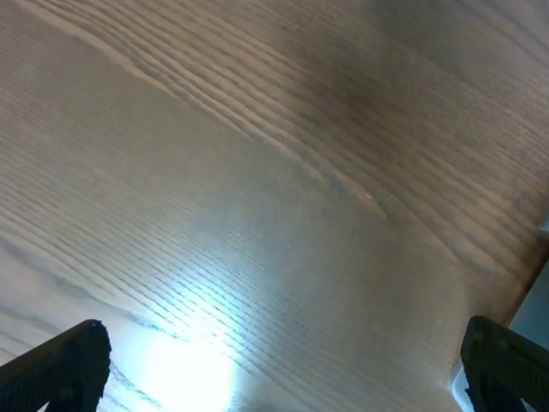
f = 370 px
- depth to pixel (x=345, y=175): 33.1 cm
- measured depth of pixel (x=257, y=317): 33.0 cm
- measured depth of pixel (x=360, y=195): 33.1 cm
- estimated 3D distance, pixel (x=360, y=195) to pixel (x=345, y=175): 2.2 cm
- pixel (x=130, y=210) depth from viewpoint: 32.9 cm
- camera depth of pixel (x=523, y=128): 33.2 cm
